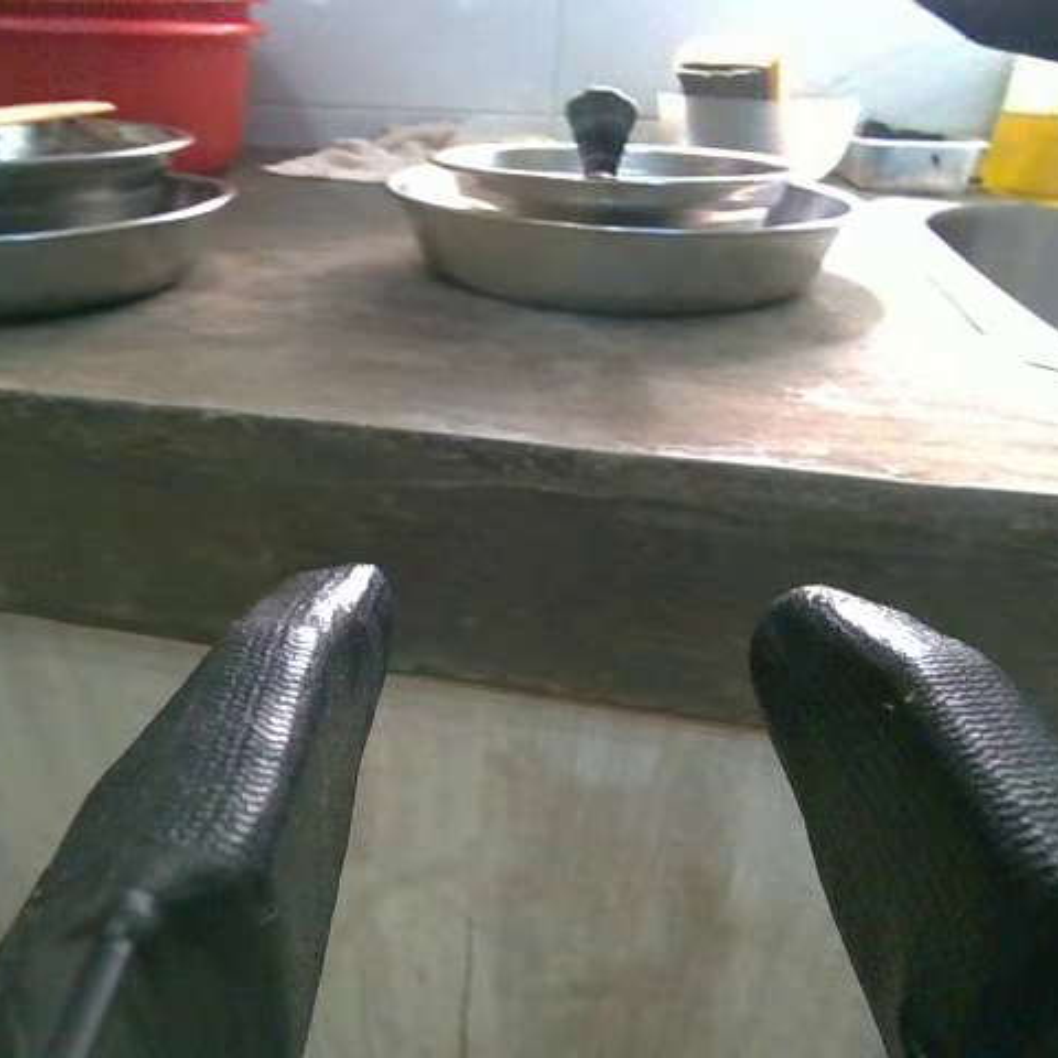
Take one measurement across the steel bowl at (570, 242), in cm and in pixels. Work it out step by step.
Actual span ≈ 15.2 cm
Edges: (415, 235), (822, 254)
Apparent span = √((822 − 415)² + (254 − 235)²) = 407 px
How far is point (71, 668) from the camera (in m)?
0.317
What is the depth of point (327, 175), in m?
0.618
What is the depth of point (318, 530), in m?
0.241
